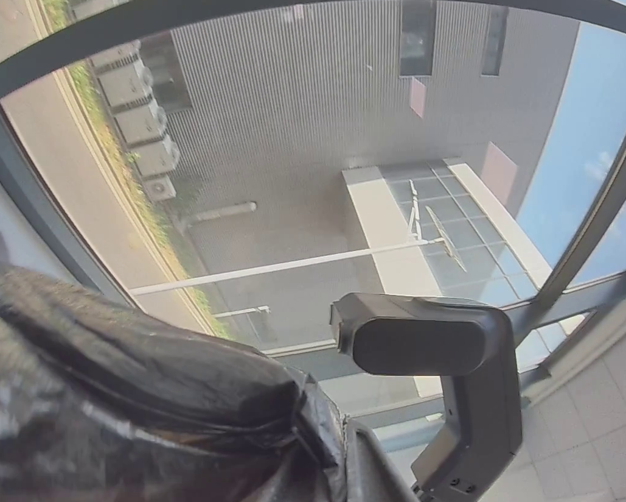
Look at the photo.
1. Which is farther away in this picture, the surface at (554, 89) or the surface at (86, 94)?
The surface at (554, 89).
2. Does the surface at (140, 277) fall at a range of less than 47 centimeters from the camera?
No.
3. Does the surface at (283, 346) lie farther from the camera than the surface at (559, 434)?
No.
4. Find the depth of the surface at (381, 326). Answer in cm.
~17.0 centimeters.
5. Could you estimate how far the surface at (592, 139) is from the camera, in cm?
~87.0 centimeters.
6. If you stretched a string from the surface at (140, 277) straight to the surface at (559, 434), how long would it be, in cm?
~374.8 centimeters.
